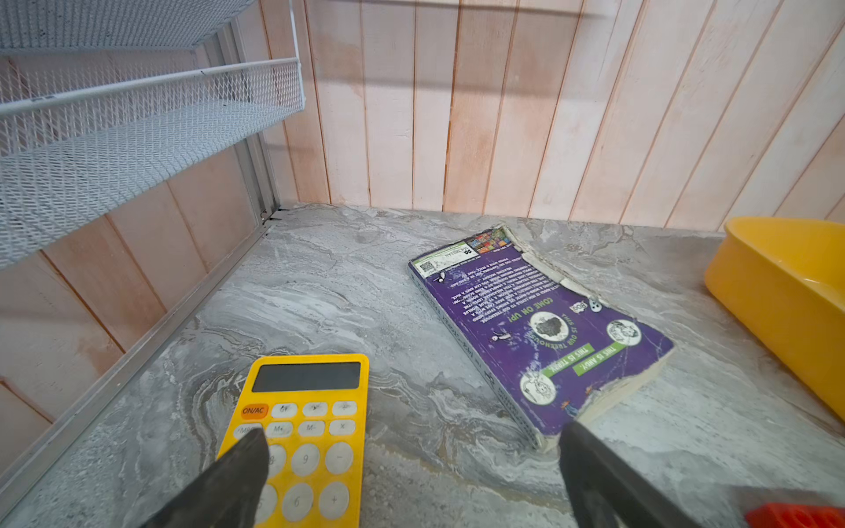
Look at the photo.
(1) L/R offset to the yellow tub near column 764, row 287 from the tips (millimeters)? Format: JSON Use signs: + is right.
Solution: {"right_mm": 307}
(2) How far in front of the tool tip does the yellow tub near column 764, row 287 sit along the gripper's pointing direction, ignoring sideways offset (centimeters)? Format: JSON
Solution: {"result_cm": 16.0}
